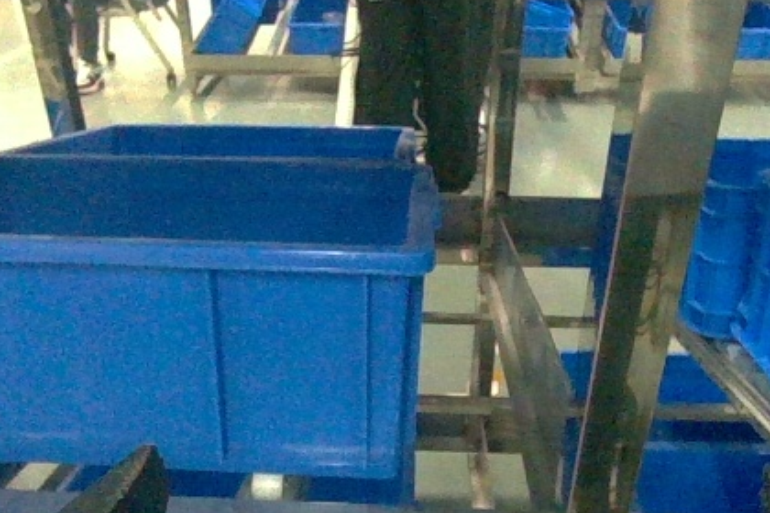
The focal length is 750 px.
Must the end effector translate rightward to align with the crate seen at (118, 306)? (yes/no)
no
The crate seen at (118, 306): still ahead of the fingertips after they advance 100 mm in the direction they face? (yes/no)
yes
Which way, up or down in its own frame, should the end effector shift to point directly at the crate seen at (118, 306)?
down
